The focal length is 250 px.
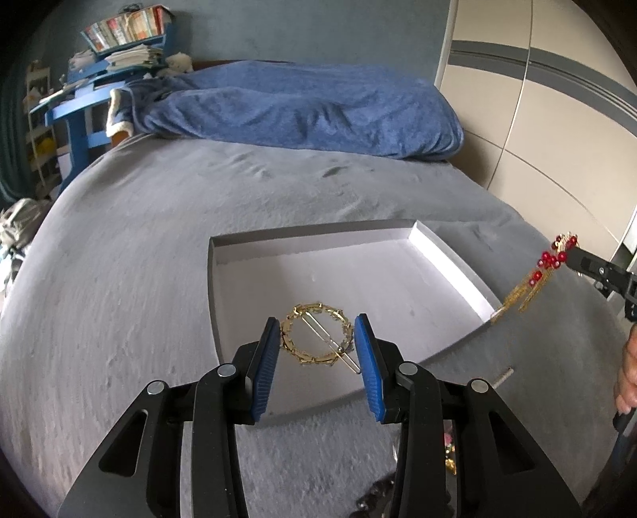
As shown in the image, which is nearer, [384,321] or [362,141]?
[384,321]

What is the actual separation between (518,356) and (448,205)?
41.8cm

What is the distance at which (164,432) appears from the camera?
4.9 centimetres

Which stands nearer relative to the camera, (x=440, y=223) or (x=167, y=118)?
(x=440, y=223)

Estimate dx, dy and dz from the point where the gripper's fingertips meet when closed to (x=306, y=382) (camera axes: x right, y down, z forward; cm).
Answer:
(-1.0, 5.9, 4.8)

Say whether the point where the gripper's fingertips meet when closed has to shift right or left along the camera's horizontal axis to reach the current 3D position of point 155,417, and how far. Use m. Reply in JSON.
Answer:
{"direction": "left", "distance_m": 0.048}

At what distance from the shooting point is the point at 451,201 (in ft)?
1.834

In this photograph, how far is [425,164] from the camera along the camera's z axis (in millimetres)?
829

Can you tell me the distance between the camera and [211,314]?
17.3cm

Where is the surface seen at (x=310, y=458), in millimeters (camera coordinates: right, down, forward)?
(-6, 136, 133)

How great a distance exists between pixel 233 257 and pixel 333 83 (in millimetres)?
914

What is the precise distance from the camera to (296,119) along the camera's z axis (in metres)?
0.727

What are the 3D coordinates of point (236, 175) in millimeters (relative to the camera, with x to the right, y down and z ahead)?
(-168, -180, 460)

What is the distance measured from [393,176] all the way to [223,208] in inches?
18.13

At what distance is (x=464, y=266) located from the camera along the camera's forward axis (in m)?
0.281

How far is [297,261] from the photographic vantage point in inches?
11.27

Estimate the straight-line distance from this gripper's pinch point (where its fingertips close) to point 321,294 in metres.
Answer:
0.124

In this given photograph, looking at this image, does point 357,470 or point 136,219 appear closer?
point 357,470

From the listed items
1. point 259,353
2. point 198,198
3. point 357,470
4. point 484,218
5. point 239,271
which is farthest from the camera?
point 484,218

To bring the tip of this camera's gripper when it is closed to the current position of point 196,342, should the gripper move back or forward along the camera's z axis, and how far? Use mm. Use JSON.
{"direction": "forward", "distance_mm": 58}

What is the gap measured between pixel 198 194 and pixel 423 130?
79.5 centimetres

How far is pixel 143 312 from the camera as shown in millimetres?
197

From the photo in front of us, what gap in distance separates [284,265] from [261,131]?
0.641 m

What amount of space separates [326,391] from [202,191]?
1.265ft

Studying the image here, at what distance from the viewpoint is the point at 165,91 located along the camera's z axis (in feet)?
2.092

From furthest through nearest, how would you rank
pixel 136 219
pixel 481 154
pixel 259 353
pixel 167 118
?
pixel 481 154 > pixel 167 118 > pixel 136 219 > pixel 259 353

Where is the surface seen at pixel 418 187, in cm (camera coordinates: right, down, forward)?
(26.3, -20.2, 59.2)
